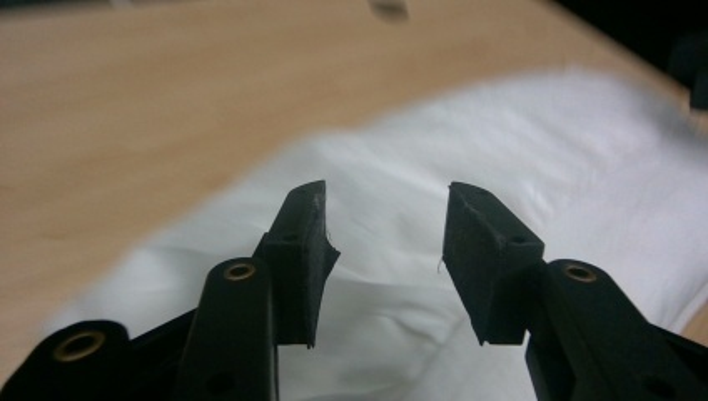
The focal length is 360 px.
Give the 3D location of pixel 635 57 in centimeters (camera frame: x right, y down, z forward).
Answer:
(33.9, -17.3, 43.3)

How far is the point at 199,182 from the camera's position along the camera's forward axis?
0.244 metres

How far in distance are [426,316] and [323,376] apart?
68mm

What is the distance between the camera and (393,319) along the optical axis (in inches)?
8.27

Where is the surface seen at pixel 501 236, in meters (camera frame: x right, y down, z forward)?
(0.031, 0.007, 0.075)

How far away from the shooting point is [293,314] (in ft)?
0.255

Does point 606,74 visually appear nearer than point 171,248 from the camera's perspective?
No

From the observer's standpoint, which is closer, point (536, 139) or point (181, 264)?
point (181, 264)

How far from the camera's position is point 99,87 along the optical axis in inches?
11.09

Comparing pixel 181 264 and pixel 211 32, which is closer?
pixel 181 264

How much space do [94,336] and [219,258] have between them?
0.161m

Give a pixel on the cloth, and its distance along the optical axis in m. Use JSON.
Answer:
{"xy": [516, 151], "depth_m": 0.303}

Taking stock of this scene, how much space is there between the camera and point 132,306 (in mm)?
193

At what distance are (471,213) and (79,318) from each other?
0.205m

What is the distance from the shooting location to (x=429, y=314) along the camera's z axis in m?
0.214

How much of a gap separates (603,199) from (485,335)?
0.271 meters

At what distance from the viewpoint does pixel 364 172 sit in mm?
266

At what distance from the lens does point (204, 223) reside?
0.227m
